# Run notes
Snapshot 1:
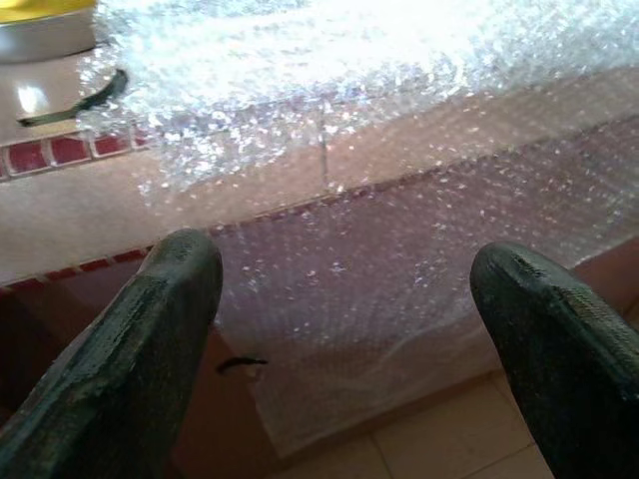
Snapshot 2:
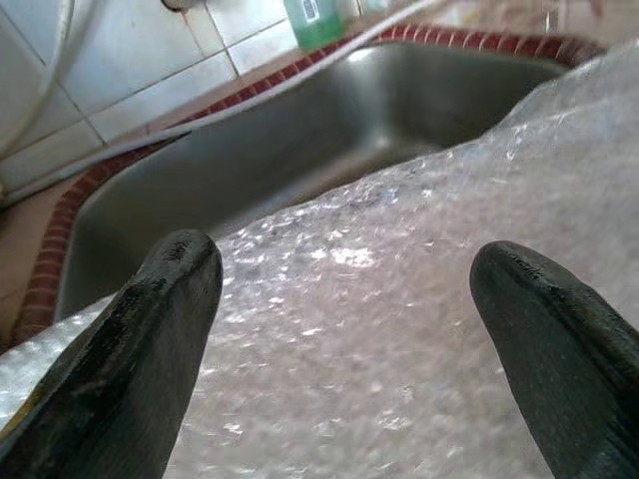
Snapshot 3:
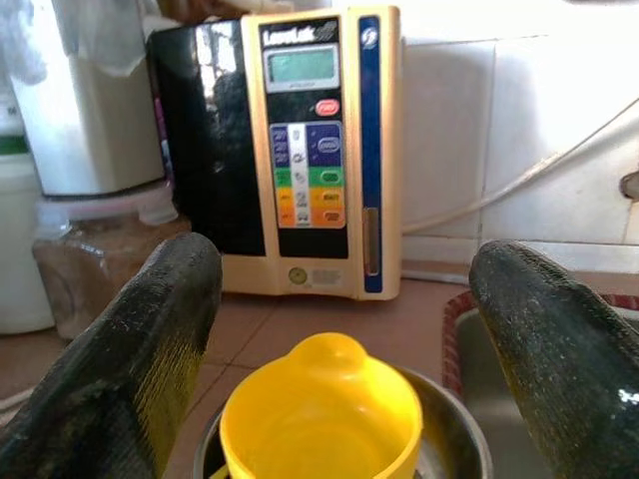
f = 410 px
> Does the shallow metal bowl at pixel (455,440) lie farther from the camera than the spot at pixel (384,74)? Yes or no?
No.
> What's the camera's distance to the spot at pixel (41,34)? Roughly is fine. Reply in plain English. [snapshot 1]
The depth is 29 centimetres.
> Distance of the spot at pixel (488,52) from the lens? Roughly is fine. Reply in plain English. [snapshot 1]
That's 23 centimetres.
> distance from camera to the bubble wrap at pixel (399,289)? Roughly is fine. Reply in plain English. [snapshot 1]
Roughly 37 centimetres from the viewpoint.
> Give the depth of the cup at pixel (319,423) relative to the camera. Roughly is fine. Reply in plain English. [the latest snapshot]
The depth is 25 centimetres.
